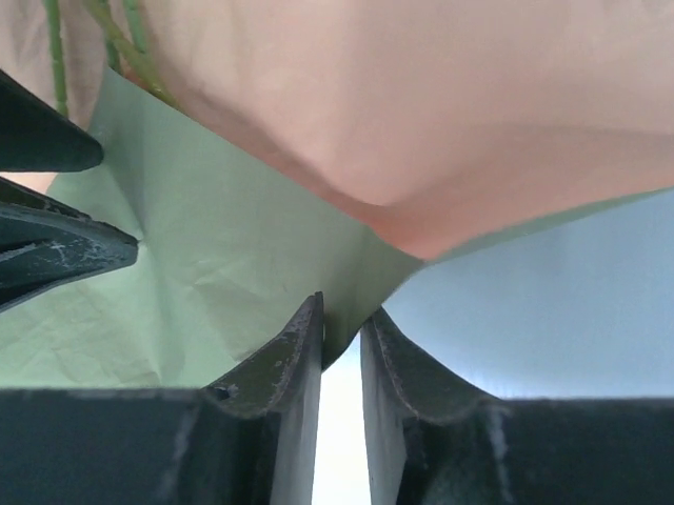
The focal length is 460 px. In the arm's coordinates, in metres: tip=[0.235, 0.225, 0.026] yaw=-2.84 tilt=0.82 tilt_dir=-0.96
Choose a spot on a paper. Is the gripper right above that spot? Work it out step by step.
Paper: pixel (251, 244)
Where the gripper would land: (341, 304)
Error right in the image ≈ -0.040 m
Error up in the image ≈ 0.017 m
Image right, in the arm's axes = (cos(yaw), sin(yaw)) = (cos(-2.84), sin(-2.84)) = (-0.955, -0.297)
Image up, in the arm's axes = (-sin(yaw), cos(yaw)) = (0.297, -0.955)
Move = error right × image right + error up × image up = -0.040 × (-0.955, -0.297) + 0.017 × (0.297, -0.955) = (0.043, -0.004) m
New position = tip + move = (0.235, 0.225) + (0.043, -0.004) = (0.278, 0.221) m
Distance to move = √(0.043² + (-0.004)²) = 0.043 m
Lined up (within 0.02 m)? 0.043 ≥ 0.02, so no
